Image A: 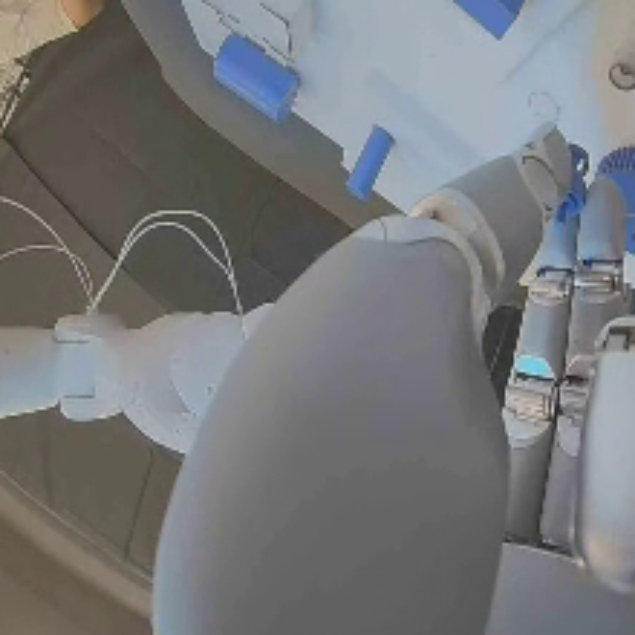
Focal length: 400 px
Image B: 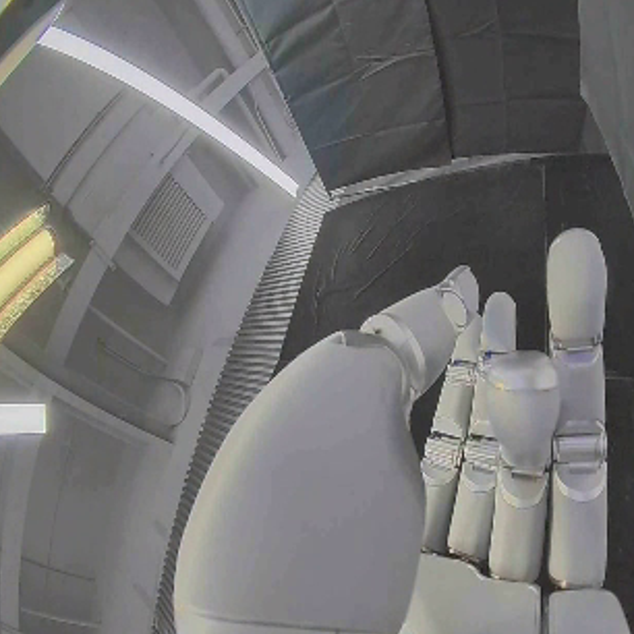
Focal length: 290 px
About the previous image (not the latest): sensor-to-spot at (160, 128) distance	1.43 m
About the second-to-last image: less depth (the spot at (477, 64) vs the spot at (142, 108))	the spot at (477, 64)
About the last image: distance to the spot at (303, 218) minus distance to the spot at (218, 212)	-0.42 m
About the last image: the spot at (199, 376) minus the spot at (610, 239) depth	0.94 m
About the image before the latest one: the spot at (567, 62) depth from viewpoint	0.11 m
